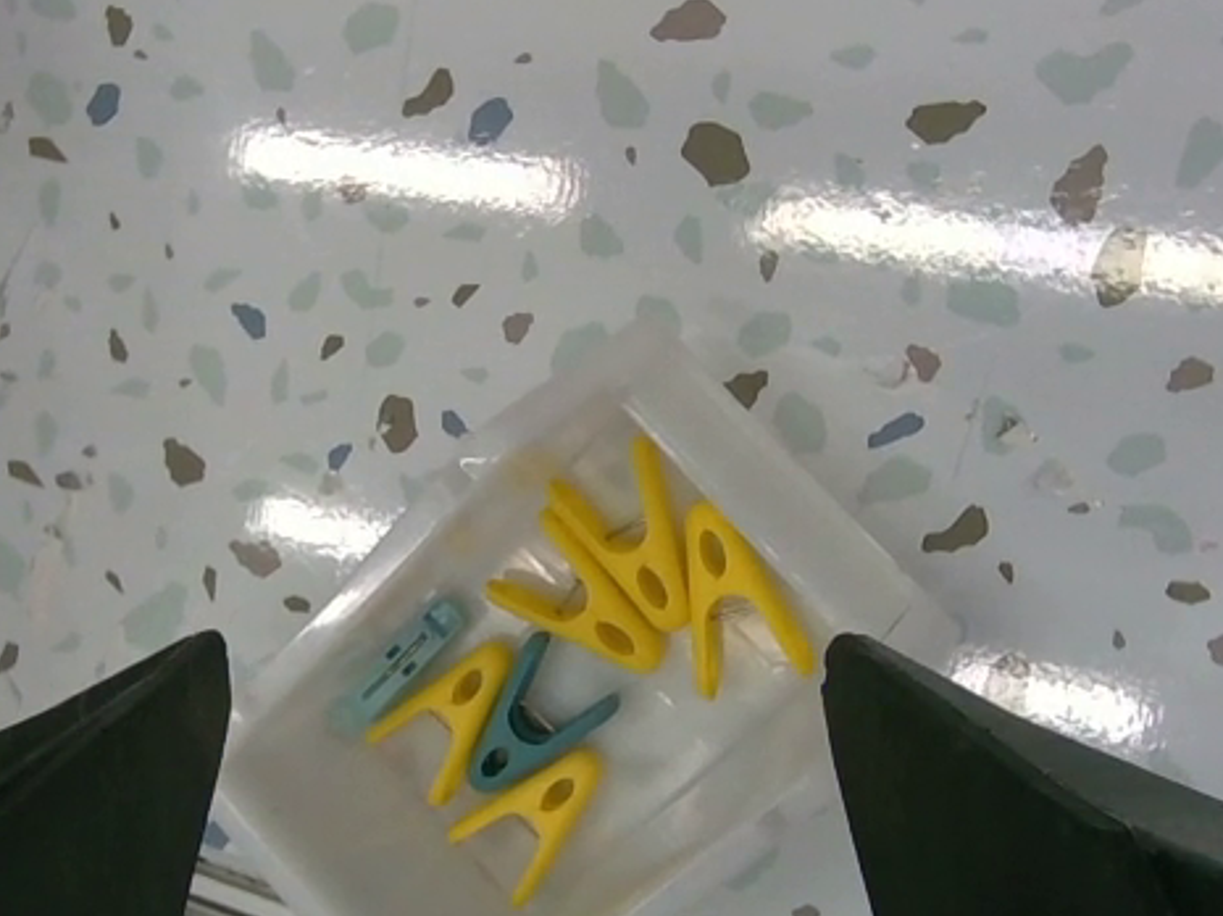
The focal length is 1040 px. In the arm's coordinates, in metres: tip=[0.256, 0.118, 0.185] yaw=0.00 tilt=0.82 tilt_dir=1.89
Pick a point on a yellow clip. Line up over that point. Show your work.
Yellow clip: pixel (551, 798)
Going straight down, the gripper lands at: (708, 537)
Gap right in the image ≈ -0.049 m
Gap up in the image ≈ -0.086 m
Image right, in the arm's axes = (cos(yaw), sin(yaw)) = (cos(0.00), sin(0.00)) = (1.000, 0.000)
Image up, in the arm's axes = (-sin(yaw), cos(yaw)) = (0.000, 1.000)
Move = gap right * image right + gap up * image up = -0.049 * (1.000, 0.000) + (-0.086) * (0.000, 1.000) = (-0.049, -0.086) m
New position = tip + move = (0.256, 0.118) + (-0.049, -0.086) = (0.207, 0.032) m
Distance to move = sqrt((-0.049)^2 + (-0.086)^2) = 0.099 m
Lined up before the move (within 0.02 m)? 0.099 >= 0.02, so no
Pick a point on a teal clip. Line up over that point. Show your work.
Teal clip: pixel (516, 746)
Going straight down, the gripper lands at: (708, 537)
Gap right in the image ≈ -0.059 m
Gap up in the image ≈ -0.069 m
Image right, in the arm's axes = (cos(yaw), sin(yaw)) = (cos(0.00), sin(0.00)) = (1.000, 0.000)
Image up, in the arm's axes = (-sin(yaw), cos(yaw)) = (0.000, 1.000)
Move = gap right * image right + gap up * image up = -0.059 * (1.000, 0.000) + (-0.069) * (0.000, 1.000) = (-0.059, -0.069) m
New position = tip + move = (0.256, 0.118) + (-0.059, -0.069) = (0.197, 0.049) m
Distance to move = sqrt((-0.059)^2 + (-0.069)^2) = 0.091 m
Lined up before the move (within 0.02 m)? 0.091 >= 0.02, so no
